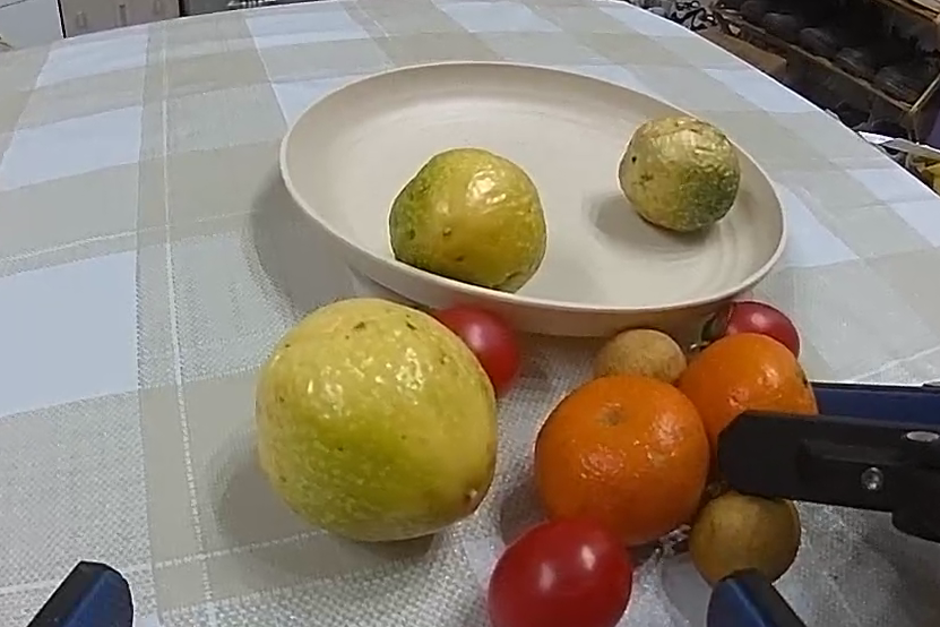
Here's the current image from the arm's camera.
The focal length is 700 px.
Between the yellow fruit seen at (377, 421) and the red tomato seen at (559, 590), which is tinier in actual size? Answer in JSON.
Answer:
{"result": "red tomato"}
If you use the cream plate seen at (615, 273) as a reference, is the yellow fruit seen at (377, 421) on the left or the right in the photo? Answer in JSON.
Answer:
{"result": "left"}
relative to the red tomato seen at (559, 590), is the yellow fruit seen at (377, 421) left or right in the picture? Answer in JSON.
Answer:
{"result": "left"}
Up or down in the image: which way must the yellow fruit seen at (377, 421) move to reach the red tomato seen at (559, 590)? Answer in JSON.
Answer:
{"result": "down"}
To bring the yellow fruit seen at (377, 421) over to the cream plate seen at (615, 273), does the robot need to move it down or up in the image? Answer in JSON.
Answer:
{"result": "up"}
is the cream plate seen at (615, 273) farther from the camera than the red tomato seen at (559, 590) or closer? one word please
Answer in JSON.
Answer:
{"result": "farther"}
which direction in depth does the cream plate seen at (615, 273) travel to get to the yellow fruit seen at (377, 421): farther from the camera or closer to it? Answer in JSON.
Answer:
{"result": "closer"}
